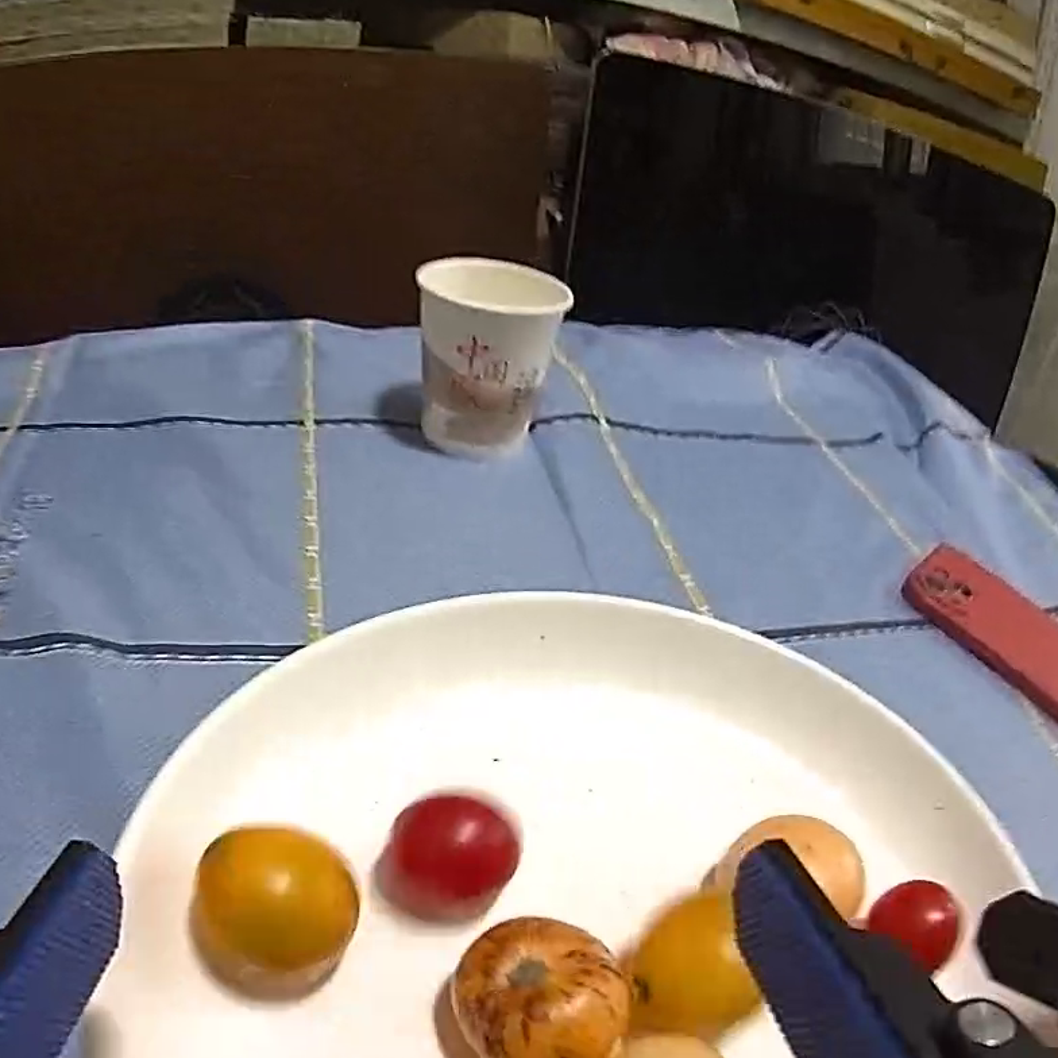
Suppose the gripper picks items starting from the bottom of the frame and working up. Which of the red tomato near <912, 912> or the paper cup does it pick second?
the paper cup
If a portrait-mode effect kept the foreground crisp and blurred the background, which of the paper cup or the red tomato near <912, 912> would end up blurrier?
the paper cup
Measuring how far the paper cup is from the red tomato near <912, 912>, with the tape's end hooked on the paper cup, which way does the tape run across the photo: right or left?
right
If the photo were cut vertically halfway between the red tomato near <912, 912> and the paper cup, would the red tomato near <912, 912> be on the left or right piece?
right
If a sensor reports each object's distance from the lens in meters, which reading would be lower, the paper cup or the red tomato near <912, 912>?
the red tomato
